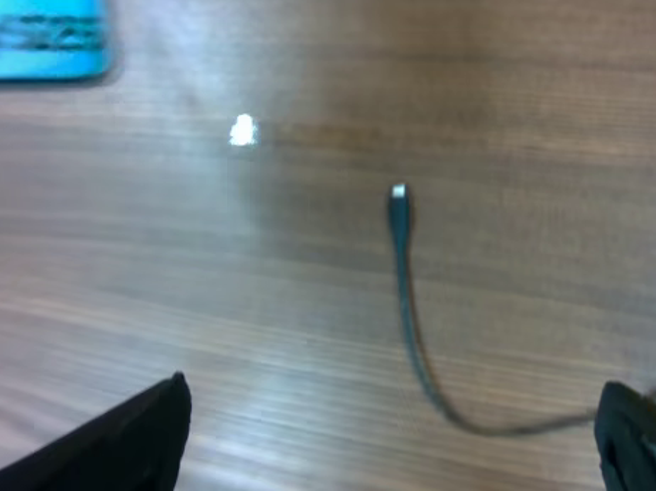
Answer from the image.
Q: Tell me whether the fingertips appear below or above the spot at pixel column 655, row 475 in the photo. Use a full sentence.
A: The fingertips appear above the spot at pixel column 655, row 475 in the photo.
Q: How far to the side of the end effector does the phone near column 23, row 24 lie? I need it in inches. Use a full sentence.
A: The sideways correction needed to align the end effector with the phone near column 23, row 24 is 10.4 inches to the left.
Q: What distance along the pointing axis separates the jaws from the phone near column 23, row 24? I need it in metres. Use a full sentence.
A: The approach-axis offset between the TCP and the phone near column 23, row 24 is 0.282 metres.
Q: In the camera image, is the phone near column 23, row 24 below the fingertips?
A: No.
